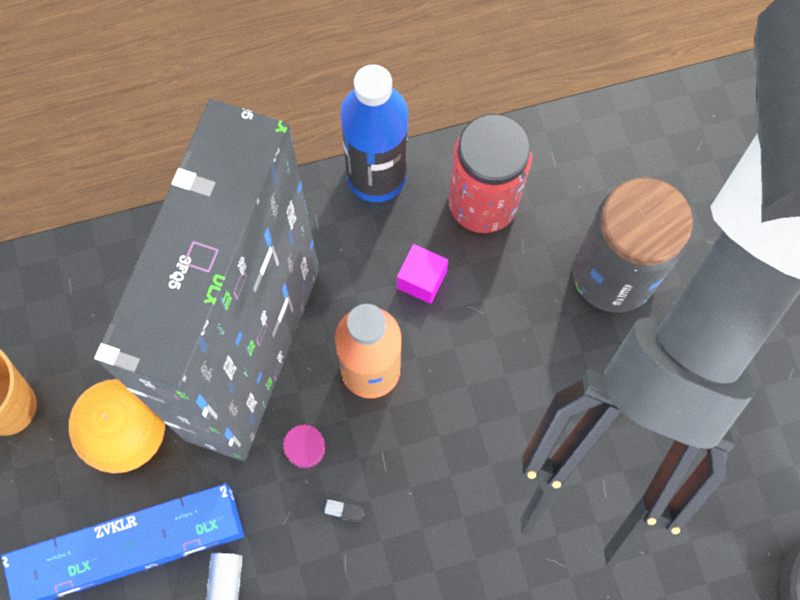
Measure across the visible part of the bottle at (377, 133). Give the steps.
Real span ≈ 5.5 cm
Endpoints: (342, 133), (406, 133)
Span in the image = 406 - 342 = 64 px
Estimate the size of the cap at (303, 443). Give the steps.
Real span ≈ 3.6 cm
Endpoints: (299, 426), (309, 466)
Span in the image = sqrt((309 - 299)^2 + (466 - 426)^2) = 41 px
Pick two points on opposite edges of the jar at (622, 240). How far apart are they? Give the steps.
Real span ≈ 7.4 cm
Endpoints: (591, 224), (672, 265)
Span in the image = sqrt((672 - 591)^2 + (265 - 224)^2) = 91 px
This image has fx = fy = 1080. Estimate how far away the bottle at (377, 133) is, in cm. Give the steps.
Depth = focal length * real span / span in the image = 1080 * 5.5 / 64 = 92.8 cm
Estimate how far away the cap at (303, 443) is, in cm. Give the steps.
Depth = focal length * real span / span in the image = 1080 * 3.6 / 41 = 94.8 cm
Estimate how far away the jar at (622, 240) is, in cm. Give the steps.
Depth = focal length * real span / span in the image = 1080 * 7.4 / 91 = 87.8 cm
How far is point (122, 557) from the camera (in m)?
0.903
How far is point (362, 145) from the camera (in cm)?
92.0
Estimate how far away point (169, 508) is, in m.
0.915
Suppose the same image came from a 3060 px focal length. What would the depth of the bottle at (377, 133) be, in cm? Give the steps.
Depth = focal length * real span / span in the image = 3060 * 5.5 / 64 = 263.0 cm
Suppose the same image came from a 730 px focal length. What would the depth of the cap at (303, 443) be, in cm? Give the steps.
Depth = focal length * real span / span in the image = 730 * 3.6 / 41 = 64.1 cm
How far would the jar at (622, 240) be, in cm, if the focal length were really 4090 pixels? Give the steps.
Depth = focal length * real span / span in the image = 4090 * 7.4 / 91 = 332.6 cm
